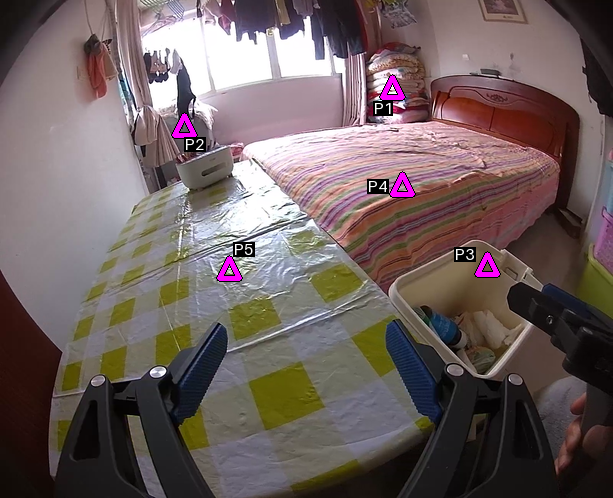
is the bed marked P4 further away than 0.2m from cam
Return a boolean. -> True
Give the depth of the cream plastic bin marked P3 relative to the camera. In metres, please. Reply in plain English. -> The camera is 0.307m from the cream plastic bin marked P3.
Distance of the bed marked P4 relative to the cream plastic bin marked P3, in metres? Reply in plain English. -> Looks like 0.294m.
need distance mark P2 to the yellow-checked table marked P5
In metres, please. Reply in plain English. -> Around 1.948m.
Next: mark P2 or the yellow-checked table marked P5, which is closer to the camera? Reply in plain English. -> The yellow-checked table marked P5 is nearer.
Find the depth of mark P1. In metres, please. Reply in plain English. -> It's about 2.007m away.
